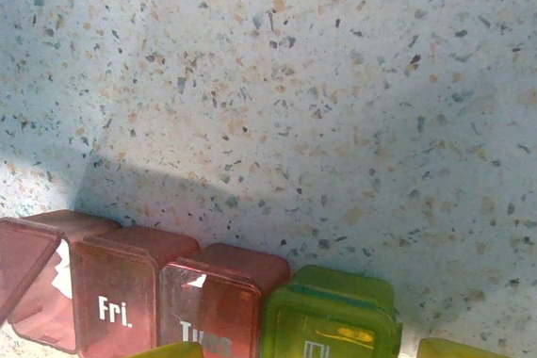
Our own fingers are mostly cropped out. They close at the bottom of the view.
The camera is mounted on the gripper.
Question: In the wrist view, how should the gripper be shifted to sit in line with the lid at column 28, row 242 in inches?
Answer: left by 3.2; up by 0.8

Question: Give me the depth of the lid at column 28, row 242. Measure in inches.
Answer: 4.1

